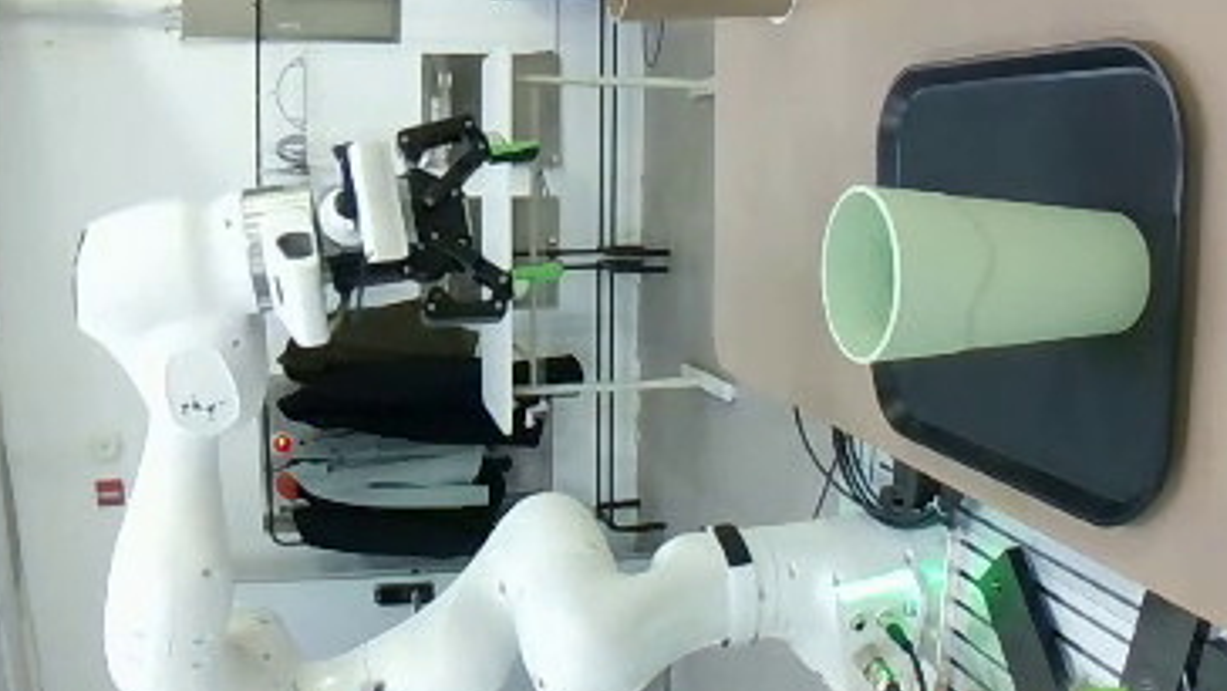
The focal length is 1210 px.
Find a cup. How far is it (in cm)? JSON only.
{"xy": [932, 271], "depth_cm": 55.1}
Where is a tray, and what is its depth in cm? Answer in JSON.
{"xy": [1073, 126], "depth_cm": 66.0}
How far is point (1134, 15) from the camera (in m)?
0.60
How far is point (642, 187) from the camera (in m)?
4.40
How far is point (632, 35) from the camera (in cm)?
434.3
